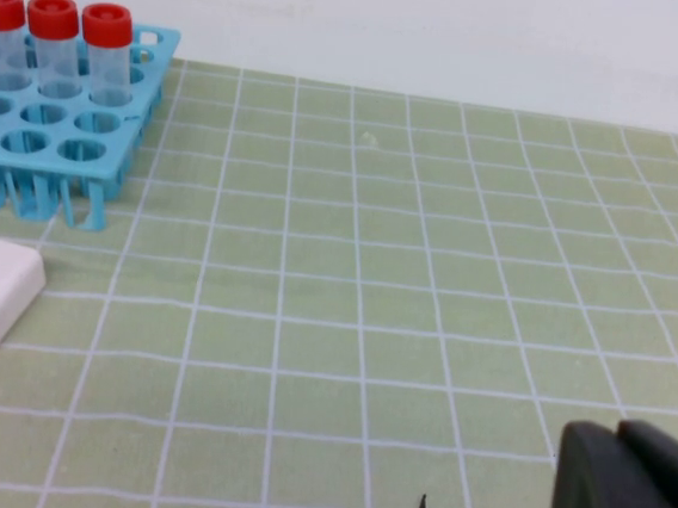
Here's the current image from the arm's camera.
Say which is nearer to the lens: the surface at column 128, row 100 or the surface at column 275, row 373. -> The surface at column 275, row 373
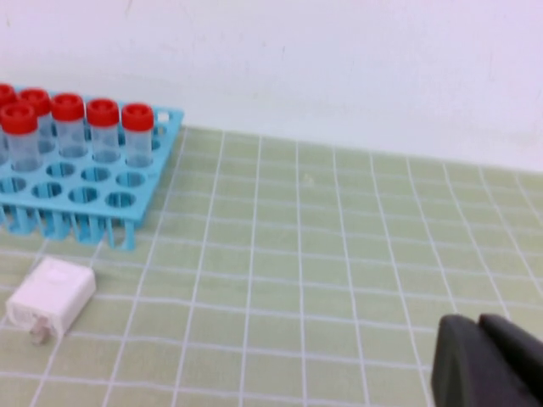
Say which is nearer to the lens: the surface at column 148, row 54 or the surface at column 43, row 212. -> The surface at column 43, row 212
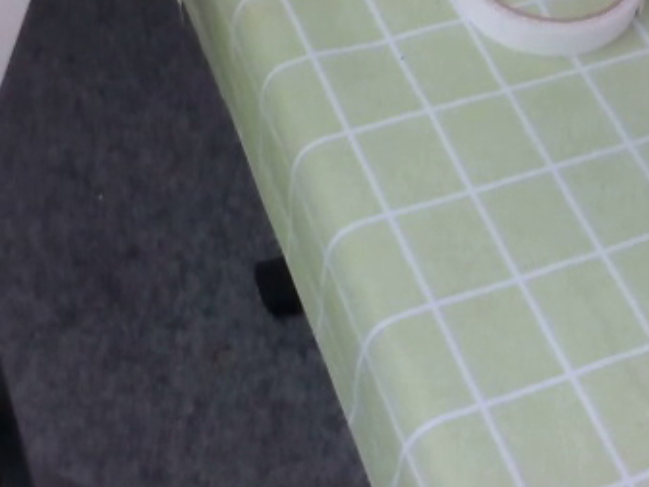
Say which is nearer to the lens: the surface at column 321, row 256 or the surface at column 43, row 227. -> The surface at column 321, row 256
